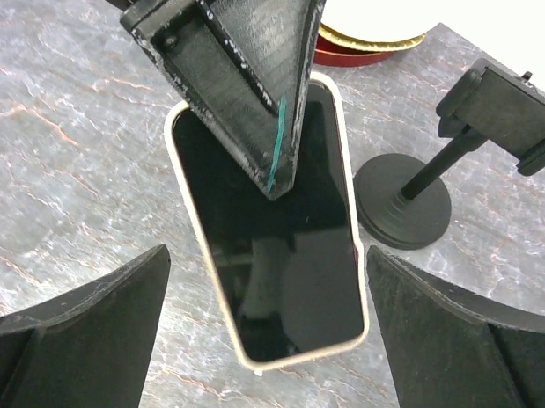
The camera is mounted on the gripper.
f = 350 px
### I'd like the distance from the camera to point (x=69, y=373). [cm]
7.5 cm.

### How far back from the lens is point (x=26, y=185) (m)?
0.328 m.

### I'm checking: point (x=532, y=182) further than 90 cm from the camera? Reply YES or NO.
NO.

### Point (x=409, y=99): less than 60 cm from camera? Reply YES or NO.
YES.

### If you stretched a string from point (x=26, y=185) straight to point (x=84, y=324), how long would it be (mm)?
316 mm.

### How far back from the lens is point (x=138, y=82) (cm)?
39.9 cm.

